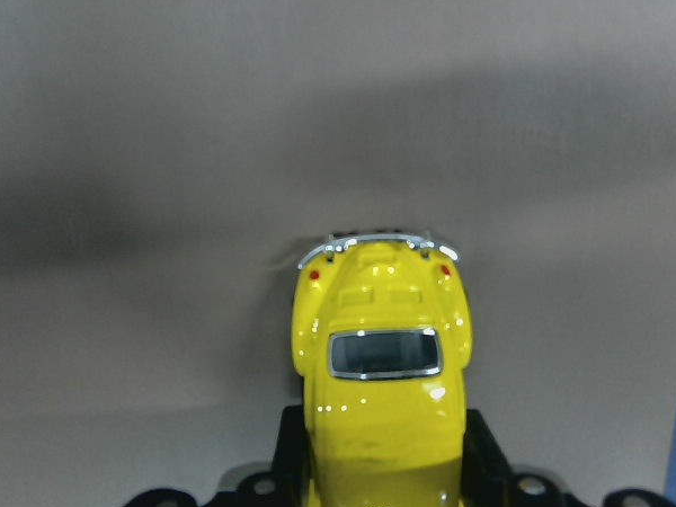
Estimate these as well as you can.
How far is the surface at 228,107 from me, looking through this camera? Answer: About 12.9 cm
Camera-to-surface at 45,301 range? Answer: About 14.4 cm
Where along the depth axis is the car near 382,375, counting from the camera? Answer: About 12.8 cm
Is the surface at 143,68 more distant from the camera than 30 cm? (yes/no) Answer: No
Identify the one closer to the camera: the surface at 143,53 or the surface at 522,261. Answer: The surface at 143,53
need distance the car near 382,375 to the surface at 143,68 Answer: About 9.4 cm
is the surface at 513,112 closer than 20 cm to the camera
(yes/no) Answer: Yes
